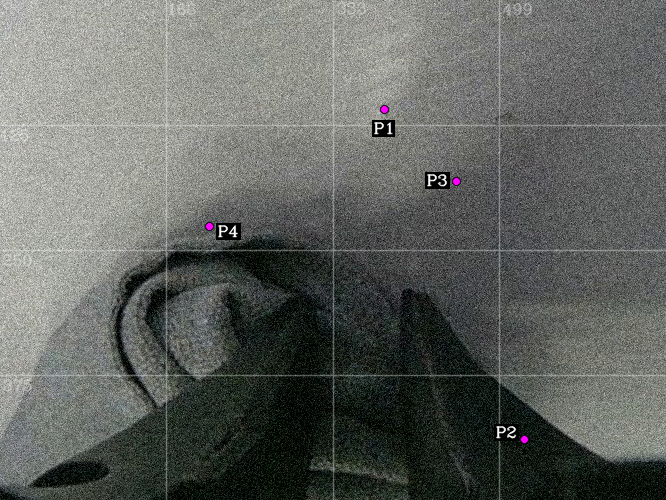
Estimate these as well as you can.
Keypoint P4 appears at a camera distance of 16.6 cm.
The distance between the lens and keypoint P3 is 13.6 cm.
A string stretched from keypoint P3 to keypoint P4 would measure 5.4 cm.
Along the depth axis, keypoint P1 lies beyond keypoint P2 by 4.9 cm.
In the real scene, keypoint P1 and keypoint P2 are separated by 6.5 cm, point to point.
